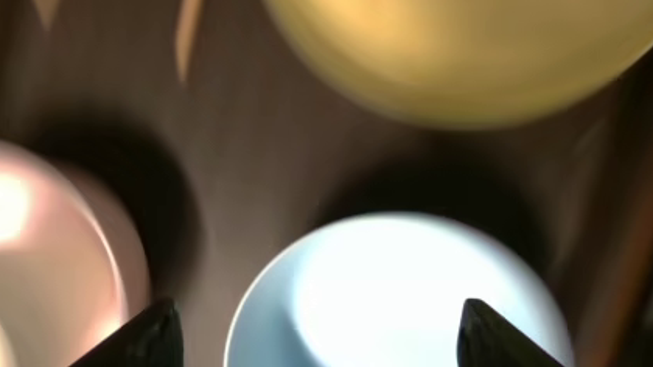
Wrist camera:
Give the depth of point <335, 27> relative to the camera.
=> 8.8 inches.
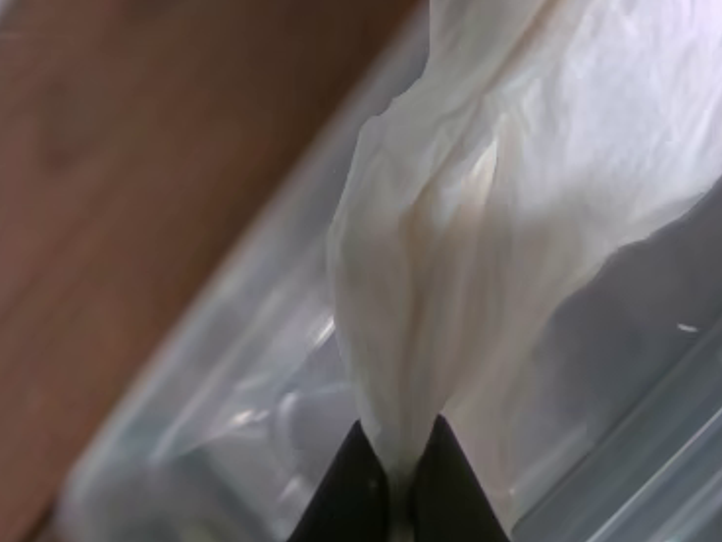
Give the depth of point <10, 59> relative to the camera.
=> 13.4 inches.
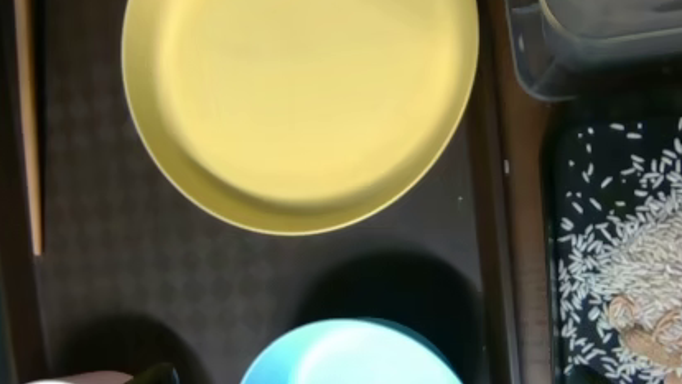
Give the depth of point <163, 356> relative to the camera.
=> 12.4 inches.
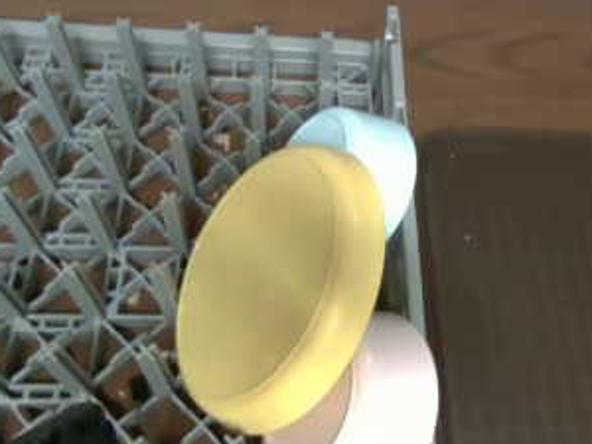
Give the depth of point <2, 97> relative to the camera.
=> 23.0 inches.
